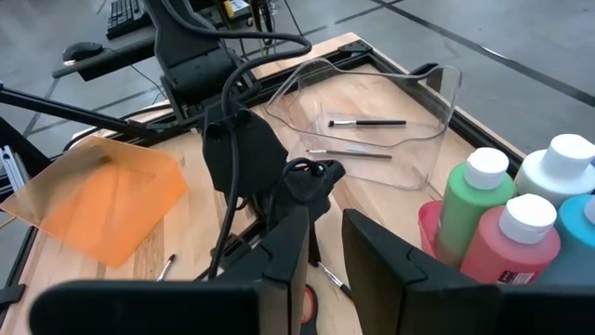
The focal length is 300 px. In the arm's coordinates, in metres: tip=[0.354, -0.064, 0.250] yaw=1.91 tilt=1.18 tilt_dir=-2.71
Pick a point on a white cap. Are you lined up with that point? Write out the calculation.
White cap: pixel (527, 219)
Spot straight below the gripper: below the picture
Error right in the picture ≈ 0.120 m
Error up in the picture ≈ 0.053 m
Picture right, in the arm's axes = (cos(yaw), sin(yaw)) = (cos(1.91), sin(1.91)) = (-0.333, 0.943)
Picture up, in the arm's axes = (-sin(yaw), cos(yaw)) = (-0.943, -0.333)
Move = error right × picture right + error up × picture up = 0.120 × (-0.333, 0.943) + 0.053 × (-0.943, -0.333) = (-0.090, 0.096) m
Target = tip + move = (0.354, -0.064) + (-0.090, 0.096) = (0.264, 0.032) m
Distance to move = √((-0.090)² + 0.096²) = 0.132 m
Lined up (within 0.02 m)? 0.132 ≥ 0.02, so no
